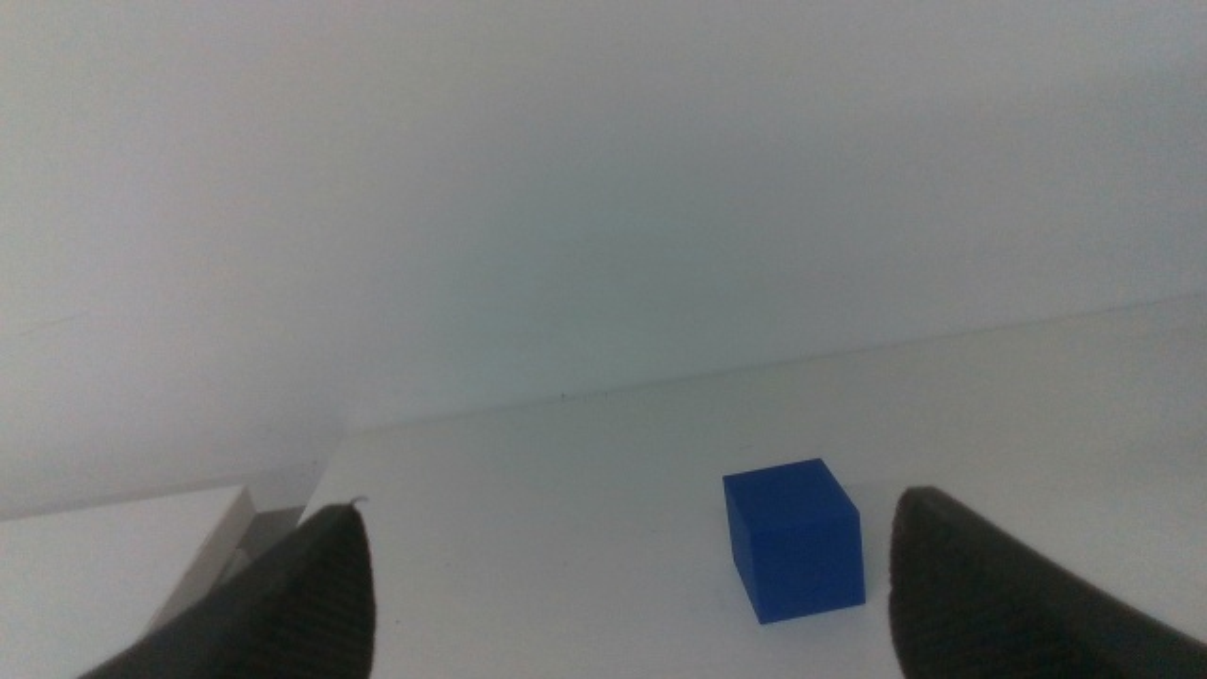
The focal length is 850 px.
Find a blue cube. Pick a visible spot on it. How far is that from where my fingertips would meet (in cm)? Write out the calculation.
Where the fingertips would meet: pixel (631, 562), depth ≈ 11.9 cm
Blue cube: pixel (794, 515), depth ≈ 37.9 cm
Forward = object depth - fingertip depth = 37.9 - 11.9 = 26.0 cm
Right of the fingertips ≈ 8.1 cm
Down from the fingertips ≈ 4.7 cm
Straight-line distance = sqrt(forward^2 + right^2 + down^2) = sqrt(26.0^2 + 8.1^2 + 4.7^2) = 27.6 cm
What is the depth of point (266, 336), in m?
0.629
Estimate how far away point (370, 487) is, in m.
0.577
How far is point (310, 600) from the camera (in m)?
0.098
